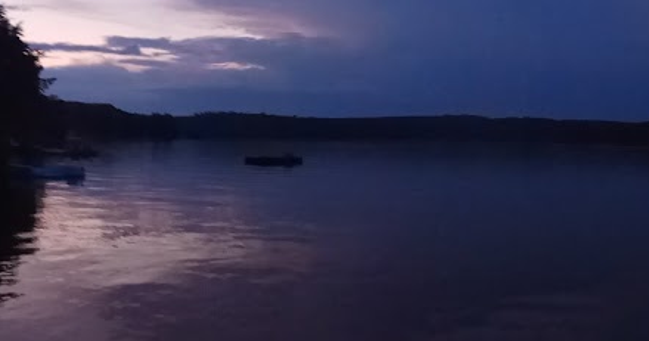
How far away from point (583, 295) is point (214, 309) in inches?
404

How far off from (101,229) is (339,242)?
9075mm

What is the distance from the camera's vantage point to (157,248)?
111 feet

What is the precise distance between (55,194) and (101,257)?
1012 inches

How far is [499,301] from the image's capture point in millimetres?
25957

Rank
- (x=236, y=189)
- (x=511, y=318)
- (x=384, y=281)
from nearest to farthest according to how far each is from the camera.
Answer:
(x=511, y=318) → (x=384, y=281) → (x=236, y=189)

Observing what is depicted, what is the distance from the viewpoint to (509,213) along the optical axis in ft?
174

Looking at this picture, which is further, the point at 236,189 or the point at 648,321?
the point at 236,189

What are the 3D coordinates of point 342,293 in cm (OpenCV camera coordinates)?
(48, 318, 2671)

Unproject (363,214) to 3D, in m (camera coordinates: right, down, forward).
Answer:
(1.93, 2.15, 50.03)

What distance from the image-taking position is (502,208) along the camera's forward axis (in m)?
55.7

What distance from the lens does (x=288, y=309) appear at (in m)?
24.1

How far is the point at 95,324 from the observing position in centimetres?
2123

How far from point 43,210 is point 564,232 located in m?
23.0

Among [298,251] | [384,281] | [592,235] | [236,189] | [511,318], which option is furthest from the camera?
[236,189]

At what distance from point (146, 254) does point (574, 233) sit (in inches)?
780

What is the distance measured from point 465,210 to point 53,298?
33.7 meters

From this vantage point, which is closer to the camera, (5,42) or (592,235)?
(592,235)

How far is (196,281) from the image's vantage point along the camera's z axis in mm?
27496

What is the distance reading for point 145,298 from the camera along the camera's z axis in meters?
24.4

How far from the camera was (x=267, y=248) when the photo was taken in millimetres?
35242

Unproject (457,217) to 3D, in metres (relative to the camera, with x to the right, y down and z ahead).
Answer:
(6.57, 2.30, 49.84)

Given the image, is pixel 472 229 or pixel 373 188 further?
pixel 373 188
